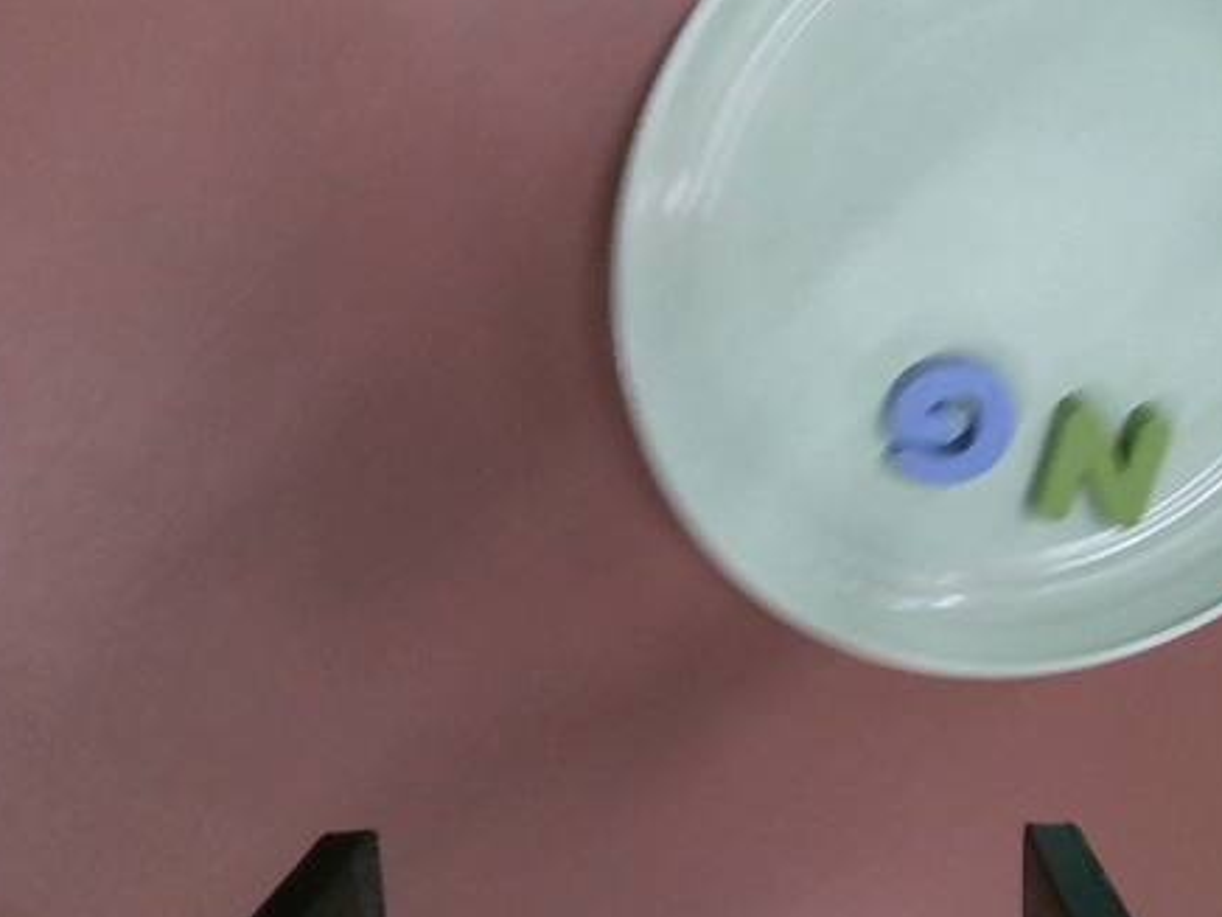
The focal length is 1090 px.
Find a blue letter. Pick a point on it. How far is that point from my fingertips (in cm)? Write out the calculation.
Where the fingertips would meet: at (703, 845), depth ≈ 16.4 cm
Blue letter: at (940, 416), depth ≈ 26.2 cm
Forward = object depth - fingertip depth = 26.2 - 16.4 = 9.8 cm
Right of the fingertips ≈ 5.1 cm
Down from the fingertips ≈ -6.8 cm
Total distance = sqrt(forward^2 + right^2 + down^2) = sqrt(9.8^2 + 5.1^2 + (-6.8)^2) = 13.0 cm
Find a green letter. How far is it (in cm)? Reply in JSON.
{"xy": [1097, 452], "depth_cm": 27.0}
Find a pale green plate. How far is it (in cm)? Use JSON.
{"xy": [1080, 85], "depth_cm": 23.9}
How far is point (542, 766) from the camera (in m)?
0.292
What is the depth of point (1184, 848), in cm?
34.1
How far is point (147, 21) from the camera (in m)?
0.210
